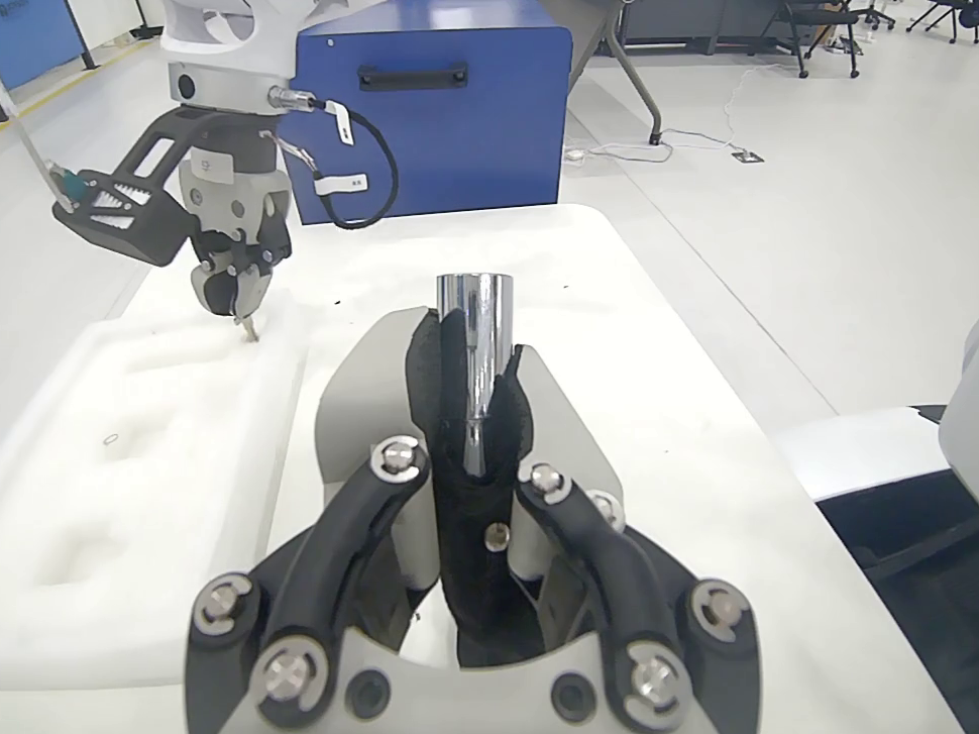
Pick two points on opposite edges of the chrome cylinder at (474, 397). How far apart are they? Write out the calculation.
Real size ≈ 4.9 cm
Edge pixels: (474, 274), (474, 477)
Apparent size = 477 − 274 = 203 px
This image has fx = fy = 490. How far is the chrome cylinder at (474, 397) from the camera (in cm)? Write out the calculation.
Depth = focal length × real size / apparent size = 490 × 4.9 / 203 = 11.8 cm
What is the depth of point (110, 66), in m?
4.147
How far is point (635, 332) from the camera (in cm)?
48.2
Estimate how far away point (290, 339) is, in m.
0.455
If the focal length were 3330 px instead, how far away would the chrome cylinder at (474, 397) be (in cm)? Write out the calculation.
Depth = focal length × real size / apparent size = 3330 × 4.9 / 203 = 80.4 cm
